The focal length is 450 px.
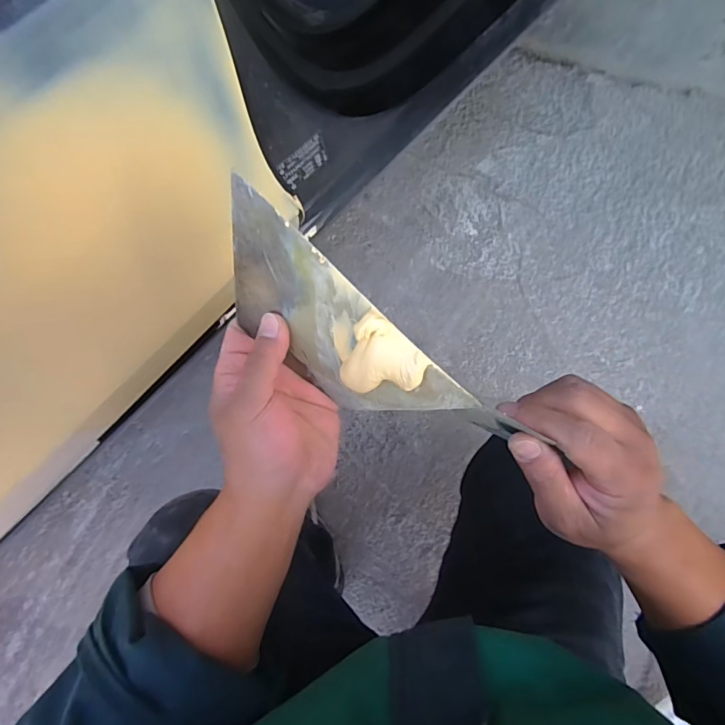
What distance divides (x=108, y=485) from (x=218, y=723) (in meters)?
0.72

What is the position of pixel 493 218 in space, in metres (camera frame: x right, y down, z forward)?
(0.279, -0.306, 0.960)

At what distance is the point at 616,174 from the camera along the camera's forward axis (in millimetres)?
969

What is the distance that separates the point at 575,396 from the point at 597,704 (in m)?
0.18

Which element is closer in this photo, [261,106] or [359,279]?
[261,106]

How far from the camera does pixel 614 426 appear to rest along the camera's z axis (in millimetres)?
265

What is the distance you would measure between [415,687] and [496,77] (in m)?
1.21

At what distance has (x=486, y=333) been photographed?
89.0 cm

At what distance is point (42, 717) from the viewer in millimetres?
269

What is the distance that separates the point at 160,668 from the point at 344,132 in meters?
0.60

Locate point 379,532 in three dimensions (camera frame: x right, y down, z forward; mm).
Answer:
(31, 309, 817)

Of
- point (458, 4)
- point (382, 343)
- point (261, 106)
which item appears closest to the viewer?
point (382, 343)

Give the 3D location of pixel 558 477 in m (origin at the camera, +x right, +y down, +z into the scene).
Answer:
(0.118, 0.069, 0.270)

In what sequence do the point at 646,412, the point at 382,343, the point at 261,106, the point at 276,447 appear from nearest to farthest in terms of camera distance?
the point at 382,343
the point at 276,447
the point at 261,106
the point at 646,412

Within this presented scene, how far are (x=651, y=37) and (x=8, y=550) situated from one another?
1.78 meters

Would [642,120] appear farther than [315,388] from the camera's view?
Yes

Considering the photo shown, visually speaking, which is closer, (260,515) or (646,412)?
(260,515)

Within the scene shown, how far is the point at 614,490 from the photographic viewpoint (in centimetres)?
25.6

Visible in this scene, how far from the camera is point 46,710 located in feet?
0.89

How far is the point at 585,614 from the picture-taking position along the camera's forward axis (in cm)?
48.8

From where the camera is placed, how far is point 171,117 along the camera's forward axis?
1.078 feet

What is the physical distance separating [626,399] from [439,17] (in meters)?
0.70

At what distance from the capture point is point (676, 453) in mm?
814
